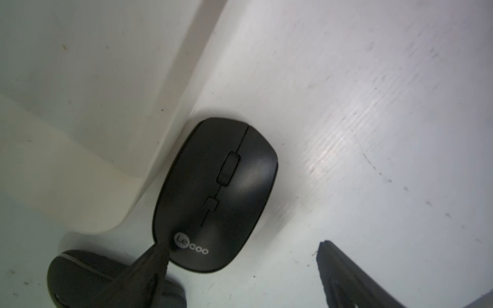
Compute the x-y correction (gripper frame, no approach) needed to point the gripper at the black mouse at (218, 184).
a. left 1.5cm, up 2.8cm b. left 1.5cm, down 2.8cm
a
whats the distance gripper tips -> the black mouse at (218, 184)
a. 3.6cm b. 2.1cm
a
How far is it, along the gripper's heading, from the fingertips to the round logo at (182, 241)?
0.7cm
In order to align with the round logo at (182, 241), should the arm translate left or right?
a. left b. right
a
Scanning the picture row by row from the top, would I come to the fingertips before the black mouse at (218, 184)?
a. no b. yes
a
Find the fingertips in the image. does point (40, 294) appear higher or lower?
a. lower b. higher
a
